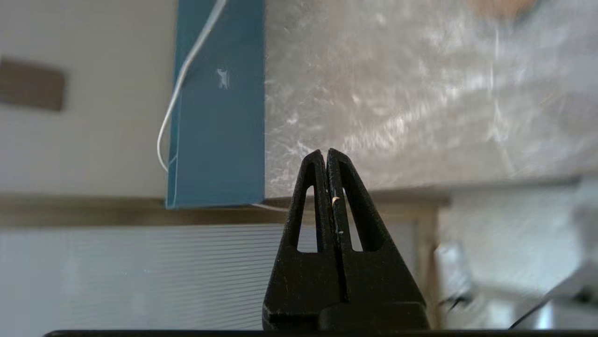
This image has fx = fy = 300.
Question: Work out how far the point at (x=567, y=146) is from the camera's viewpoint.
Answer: Estimated at 8.7in.

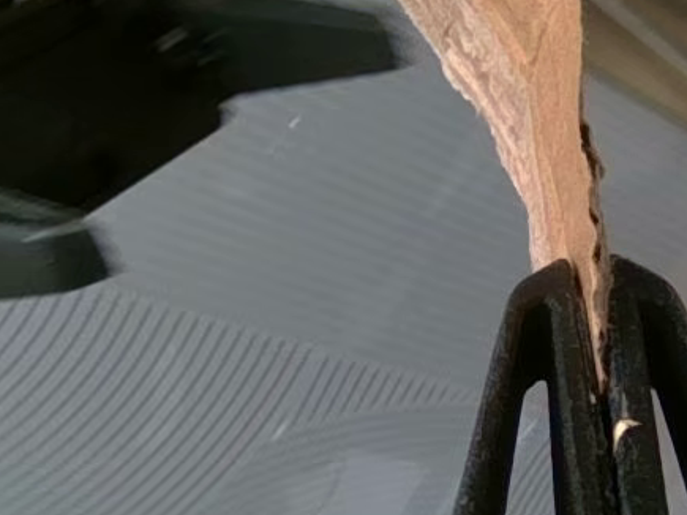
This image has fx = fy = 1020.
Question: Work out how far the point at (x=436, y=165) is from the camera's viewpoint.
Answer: Estimated at 30.4in.

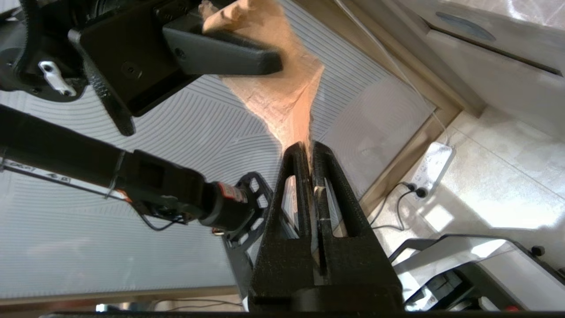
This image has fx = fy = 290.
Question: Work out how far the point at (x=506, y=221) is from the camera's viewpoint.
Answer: Estimated at 36.4in.

